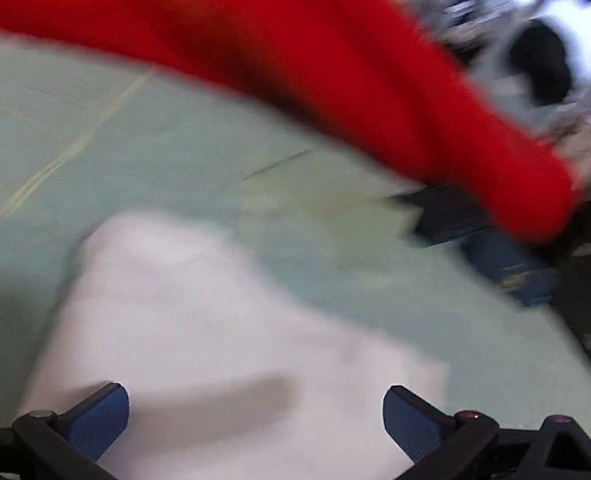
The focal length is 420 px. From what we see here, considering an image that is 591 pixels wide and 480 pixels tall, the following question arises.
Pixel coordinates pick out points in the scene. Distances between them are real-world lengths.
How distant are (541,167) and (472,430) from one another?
35.47 inches

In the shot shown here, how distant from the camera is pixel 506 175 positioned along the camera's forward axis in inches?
26.91

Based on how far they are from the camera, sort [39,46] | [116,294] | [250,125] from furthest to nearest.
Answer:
[250,125], [39,46], [116,294]

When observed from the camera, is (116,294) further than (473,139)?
No

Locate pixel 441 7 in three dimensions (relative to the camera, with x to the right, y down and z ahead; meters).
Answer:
(0.715, -1.128, 1.700)

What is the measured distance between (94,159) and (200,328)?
174mm

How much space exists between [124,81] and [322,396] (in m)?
0.382

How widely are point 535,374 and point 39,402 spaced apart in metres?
0.553

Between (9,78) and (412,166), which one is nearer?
(9,78)

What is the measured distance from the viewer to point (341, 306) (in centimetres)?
32.5

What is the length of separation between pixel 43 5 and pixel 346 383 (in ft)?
1.559

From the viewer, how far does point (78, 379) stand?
5.14 inches

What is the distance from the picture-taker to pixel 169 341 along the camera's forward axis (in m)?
0.170

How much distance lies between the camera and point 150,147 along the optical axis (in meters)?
0.337

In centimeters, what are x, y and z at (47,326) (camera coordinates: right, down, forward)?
(-11.4, 3.8, 16.6)

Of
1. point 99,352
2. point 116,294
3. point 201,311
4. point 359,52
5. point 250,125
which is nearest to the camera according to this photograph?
point 99,352

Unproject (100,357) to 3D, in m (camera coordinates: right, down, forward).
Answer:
(-0.076, 0.045, 0.145)

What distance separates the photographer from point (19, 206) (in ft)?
0.673

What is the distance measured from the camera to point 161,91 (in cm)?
43.5

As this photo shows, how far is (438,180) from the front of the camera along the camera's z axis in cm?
68.5

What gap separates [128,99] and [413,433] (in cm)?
39.1

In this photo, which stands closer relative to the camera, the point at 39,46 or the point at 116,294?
the point at 116,294

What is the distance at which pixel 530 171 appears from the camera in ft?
2.390
